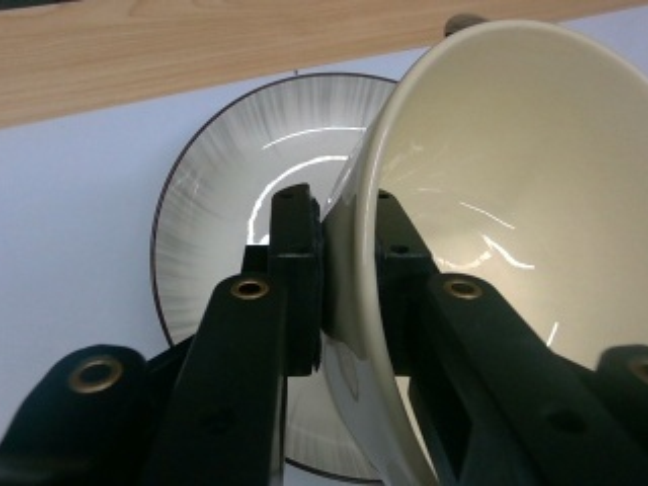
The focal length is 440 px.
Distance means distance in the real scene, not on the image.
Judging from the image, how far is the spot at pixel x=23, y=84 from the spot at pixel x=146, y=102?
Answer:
approximately 7.6 cm
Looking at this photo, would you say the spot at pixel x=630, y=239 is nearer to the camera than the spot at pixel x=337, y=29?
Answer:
yes
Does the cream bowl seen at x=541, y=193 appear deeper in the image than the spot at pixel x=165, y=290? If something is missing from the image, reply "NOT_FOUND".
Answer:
no
